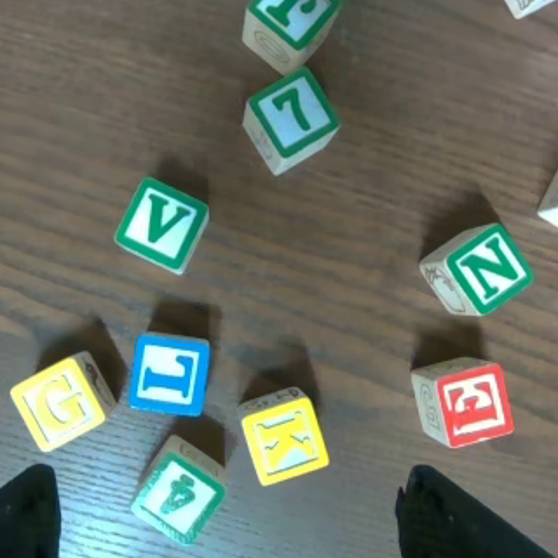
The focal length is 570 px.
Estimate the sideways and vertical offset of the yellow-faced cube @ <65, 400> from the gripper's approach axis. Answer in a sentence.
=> You'd move 6.5 cm left and 6.7 cm down.
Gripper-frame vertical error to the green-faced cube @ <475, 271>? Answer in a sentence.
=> Move the gripper 2.2 cm down.
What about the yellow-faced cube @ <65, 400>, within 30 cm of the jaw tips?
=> Yes.
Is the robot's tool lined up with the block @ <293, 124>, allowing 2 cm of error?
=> No.
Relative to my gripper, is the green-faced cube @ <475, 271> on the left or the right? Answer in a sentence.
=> Pretty sure it's right.
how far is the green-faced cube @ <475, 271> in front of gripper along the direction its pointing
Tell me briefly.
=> 14.8 cm more.
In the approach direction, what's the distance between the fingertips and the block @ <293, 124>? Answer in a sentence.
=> The block @ <293, 124> is 17.3 cm ahead.
